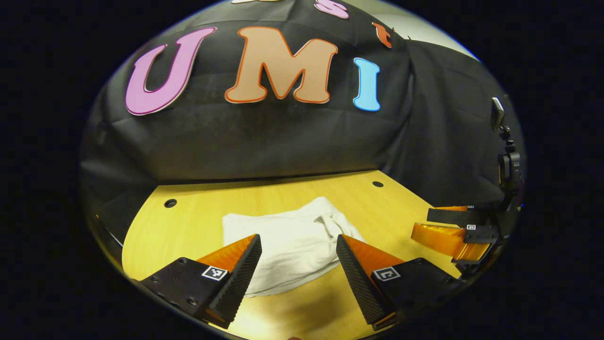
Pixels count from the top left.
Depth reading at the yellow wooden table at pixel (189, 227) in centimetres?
30.9
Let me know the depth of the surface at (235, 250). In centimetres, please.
10.3
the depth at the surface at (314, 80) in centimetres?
38.6
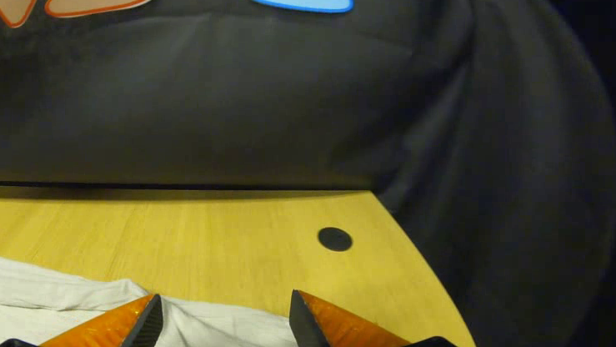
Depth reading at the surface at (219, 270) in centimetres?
29.2
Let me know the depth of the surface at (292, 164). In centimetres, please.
44.0
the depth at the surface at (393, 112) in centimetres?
46.3
